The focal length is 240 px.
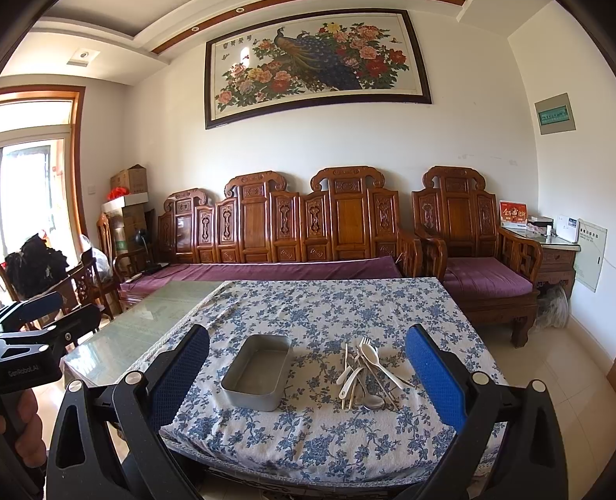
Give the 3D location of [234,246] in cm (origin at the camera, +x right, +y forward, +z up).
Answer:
(-58.0, 184.6, 3.4)

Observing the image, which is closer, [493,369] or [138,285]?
[493,369]

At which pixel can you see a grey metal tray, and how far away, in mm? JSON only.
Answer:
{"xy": [257, 370], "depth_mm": 531}

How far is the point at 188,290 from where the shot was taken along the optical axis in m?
1.064

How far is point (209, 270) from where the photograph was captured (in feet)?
5.516

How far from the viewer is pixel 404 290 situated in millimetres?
879

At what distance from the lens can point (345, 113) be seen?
155.7cm

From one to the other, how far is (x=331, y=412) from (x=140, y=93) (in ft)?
10.292

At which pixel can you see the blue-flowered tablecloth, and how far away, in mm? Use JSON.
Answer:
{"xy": [329, 309], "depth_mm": 809}

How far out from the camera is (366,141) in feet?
5.193

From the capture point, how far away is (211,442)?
0.318 metres

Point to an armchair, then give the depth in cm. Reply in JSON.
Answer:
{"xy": [477, 254], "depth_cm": 143.8}

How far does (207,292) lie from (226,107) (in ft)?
5.121

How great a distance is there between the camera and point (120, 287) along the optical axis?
1514 mm

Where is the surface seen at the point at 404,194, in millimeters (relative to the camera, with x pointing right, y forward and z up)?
(700, 1617, 404)

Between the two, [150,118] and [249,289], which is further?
[150,118]

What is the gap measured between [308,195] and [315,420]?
1.520 m

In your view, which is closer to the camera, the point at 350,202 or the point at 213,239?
the point at 350,202

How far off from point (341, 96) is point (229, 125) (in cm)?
92.8

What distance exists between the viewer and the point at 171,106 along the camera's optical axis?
1760 mm
